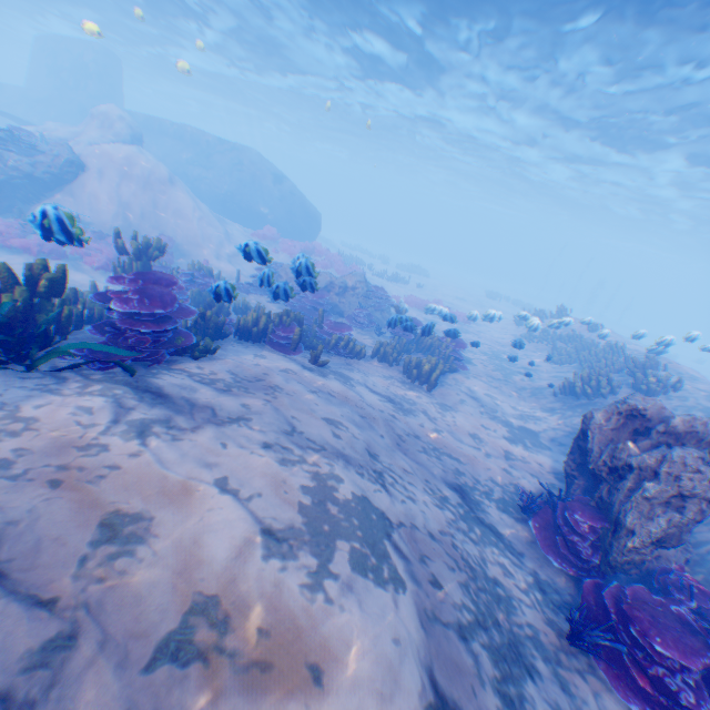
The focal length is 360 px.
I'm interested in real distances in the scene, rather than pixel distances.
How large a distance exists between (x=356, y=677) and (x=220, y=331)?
7155 mm

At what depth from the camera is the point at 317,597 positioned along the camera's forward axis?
99.5 inches

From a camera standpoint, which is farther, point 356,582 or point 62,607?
point 356,582

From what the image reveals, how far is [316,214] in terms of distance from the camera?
28797 millimetres

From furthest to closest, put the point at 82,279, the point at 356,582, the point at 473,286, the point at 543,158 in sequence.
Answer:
1. the point at 473,286
2. the point at 543,158
3. the point at 82,279
4. the point at 356,582

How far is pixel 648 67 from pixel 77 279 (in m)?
23.0

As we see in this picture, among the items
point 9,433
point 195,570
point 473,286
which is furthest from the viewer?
point 473,286

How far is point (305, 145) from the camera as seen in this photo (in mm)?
62531

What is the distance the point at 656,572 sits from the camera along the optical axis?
207 inches

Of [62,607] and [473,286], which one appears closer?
[62,607]

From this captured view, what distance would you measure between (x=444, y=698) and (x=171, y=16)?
35.5m

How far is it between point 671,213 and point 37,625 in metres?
49.4

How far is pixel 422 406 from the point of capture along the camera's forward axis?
9.22m

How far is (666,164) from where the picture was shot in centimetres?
2373

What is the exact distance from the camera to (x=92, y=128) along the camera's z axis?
20719 millimetres

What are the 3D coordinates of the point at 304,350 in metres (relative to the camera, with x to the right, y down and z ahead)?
(-1.32, -0.13, 9.29)

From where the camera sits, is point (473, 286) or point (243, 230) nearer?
point (243, 230)

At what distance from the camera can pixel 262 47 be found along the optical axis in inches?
963

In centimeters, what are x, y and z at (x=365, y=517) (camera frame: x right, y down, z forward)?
(11, 163, 356)

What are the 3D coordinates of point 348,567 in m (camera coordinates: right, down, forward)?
(-0.05, 1.72, 2.88)

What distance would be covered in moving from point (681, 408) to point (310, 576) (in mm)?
12165

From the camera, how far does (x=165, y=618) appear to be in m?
2.05

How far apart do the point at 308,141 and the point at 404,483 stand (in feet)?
209
